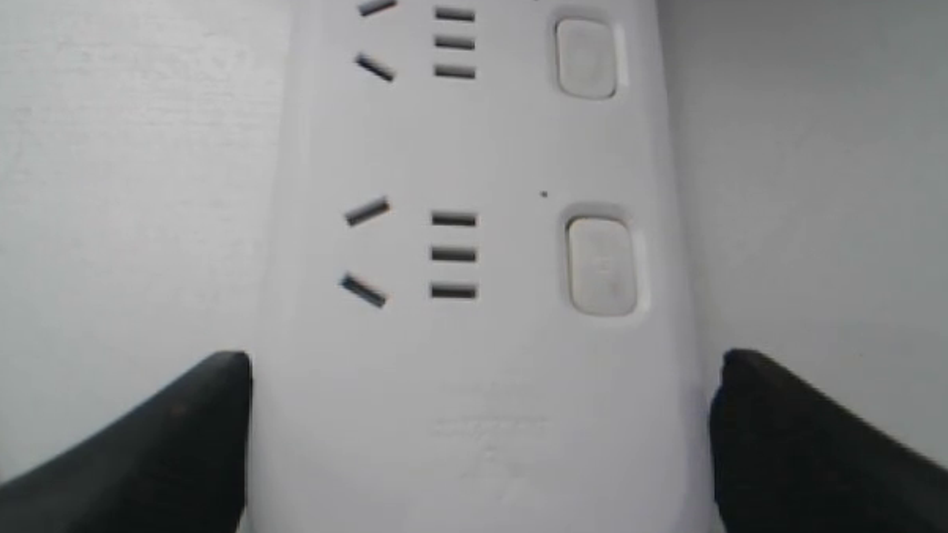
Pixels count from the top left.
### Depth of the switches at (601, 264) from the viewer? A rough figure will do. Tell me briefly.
Maybe 12 cm.

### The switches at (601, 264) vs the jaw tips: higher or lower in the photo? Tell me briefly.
The switches at (601, 264) is higher in the photo.

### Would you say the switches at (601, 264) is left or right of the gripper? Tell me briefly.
Should be right.

